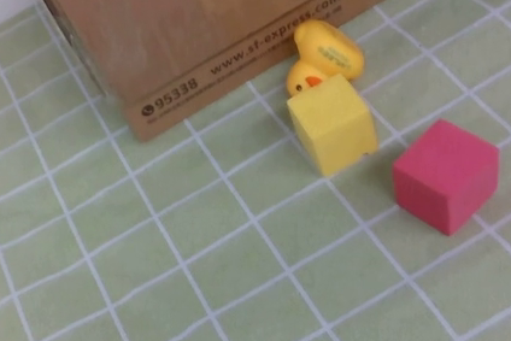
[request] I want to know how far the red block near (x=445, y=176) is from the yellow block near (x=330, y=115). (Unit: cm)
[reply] approximately 7.6 centimeters
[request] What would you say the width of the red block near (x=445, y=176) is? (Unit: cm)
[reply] approximately 5.2 centimeters
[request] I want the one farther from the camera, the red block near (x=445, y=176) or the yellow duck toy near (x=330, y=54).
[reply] the yellow duck toy
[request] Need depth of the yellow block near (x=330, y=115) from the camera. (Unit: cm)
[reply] approximately 41.4 centimeters
